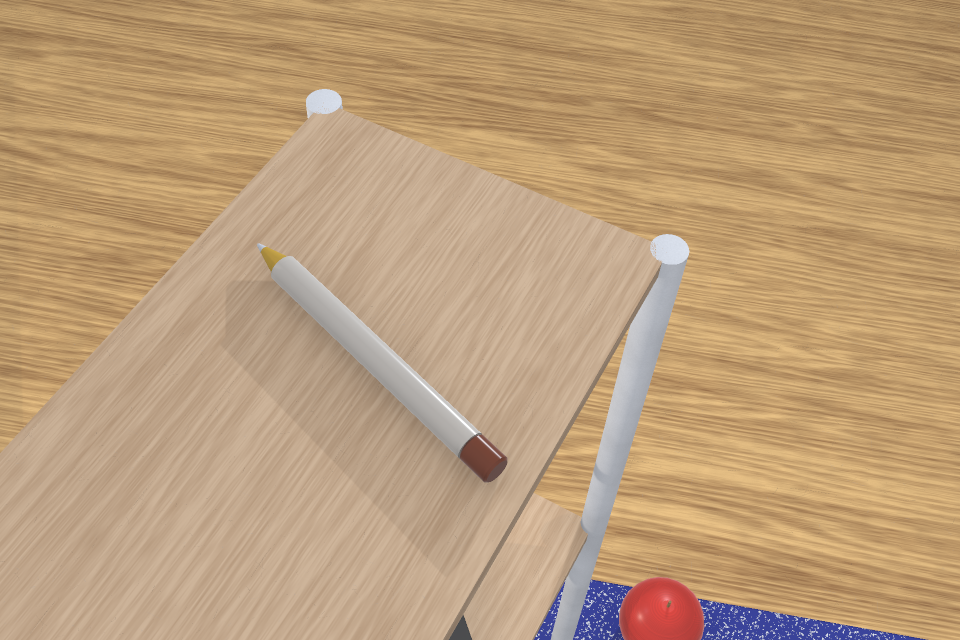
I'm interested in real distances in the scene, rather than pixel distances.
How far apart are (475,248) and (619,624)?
0.57m

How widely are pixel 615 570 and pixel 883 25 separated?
1.58 metres

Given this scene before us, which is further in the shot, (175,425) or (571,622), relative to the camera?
(571,622)

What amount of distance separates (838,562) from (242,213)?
1585mm

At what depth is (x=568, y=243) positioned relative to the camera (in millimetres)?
486

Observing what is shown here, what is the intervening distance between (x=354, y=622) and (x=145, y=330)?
0.15 m

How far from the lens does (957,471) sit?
1.94 m

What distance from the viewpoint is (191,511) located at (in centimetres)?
40.6

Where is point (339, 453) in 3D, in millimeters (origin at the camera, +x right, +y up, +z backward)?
(-54, -52, -422)

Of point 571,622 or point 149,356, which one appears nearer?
point 149,356

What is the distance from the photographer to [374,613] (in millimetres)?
386

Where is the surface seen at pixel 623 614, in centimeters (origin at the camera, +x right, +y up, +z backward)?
(12.4, -25.5, -94.5)

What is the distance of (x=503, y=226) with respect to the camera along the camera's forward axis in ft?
1.61

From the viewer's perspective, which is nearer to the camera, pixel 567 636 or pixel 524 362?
pixel 524 362

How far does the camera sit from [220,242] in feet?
1.57

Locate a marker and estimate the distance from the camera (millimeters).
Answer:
(387,366), 430 millimeters

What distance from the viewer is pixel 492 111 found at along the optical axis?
2425 mm

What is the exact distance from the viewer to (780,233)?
224.7 centimetres
